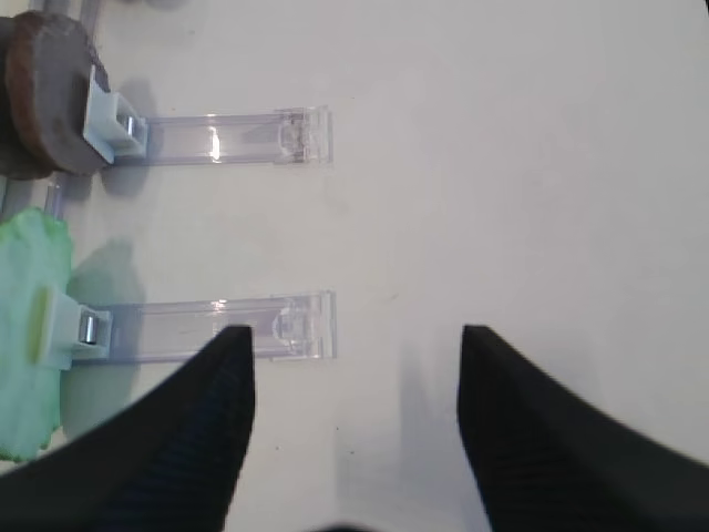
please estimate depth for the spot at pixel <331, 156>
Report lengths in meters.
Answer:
0.352 m
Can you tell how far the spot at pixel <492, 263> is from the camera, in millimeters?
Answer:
329 mm
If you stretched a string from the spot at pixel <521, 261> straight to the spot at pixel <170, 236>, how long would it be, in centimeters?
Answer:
21.5 cm
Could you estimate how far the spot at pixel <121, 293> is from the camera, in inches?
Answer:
12.7 in
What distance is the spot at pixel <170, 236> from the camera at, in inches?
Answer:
13.2 in
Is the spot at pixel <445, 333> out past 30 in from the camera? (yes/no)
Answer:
No
